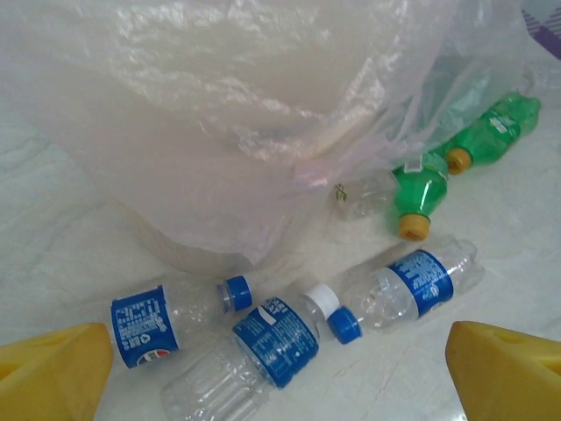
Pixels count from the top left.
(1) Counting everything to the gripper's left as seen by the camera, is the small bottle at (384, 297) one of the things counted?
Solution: no
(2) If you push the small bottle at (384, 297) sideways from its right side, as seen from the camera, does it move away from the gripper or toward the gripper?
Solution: toward the gripper
